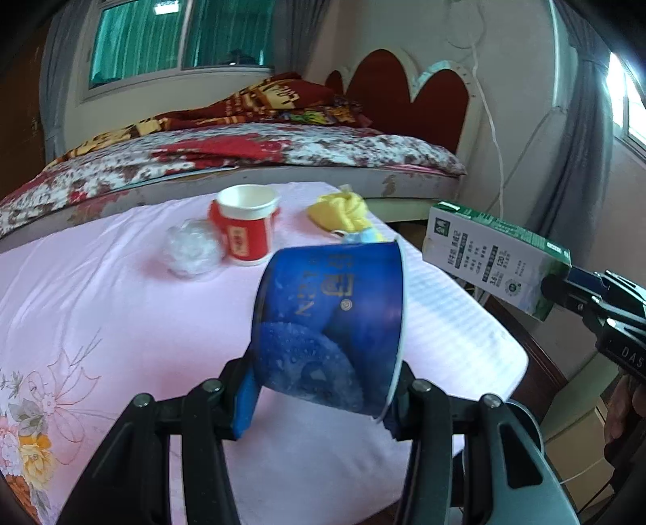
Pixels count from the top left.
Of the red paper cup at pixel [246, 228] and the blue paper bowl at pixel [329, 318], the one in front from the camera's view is the blue paper bowl.
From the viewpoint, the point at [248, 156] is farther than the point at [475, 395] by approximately thirty-three centimetres.
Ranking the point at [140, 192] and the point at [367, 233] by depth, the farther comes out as the point at [140, 192].
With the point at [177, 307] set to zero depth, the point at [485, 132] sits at fifty-one centimetres.
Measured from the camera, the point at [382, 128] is one hundred twenty centimetres away.
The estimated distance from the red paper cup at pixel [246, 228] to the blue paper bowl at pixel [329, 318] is twenty centimetres.
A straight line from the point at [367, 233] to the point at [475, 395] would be twenty-one centimetres long.
